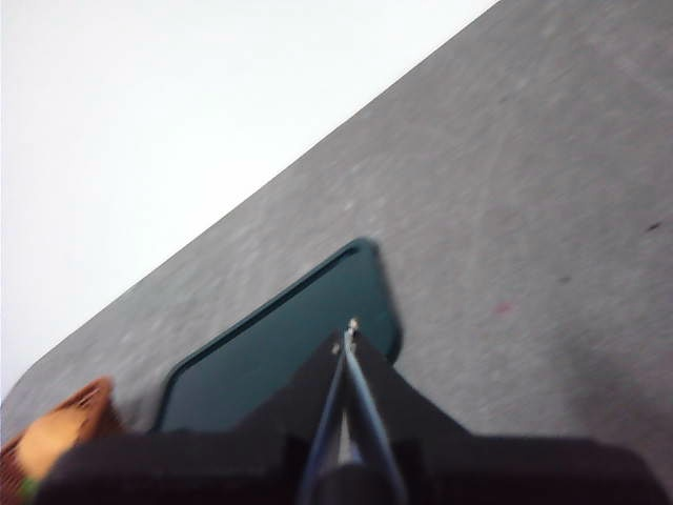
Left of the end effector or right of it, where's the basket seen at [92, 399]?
left
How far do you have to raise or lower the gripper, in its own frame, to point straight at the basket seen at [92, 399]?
8.4 in down
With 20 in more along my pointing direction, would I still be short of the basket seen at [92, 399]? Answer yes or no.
no
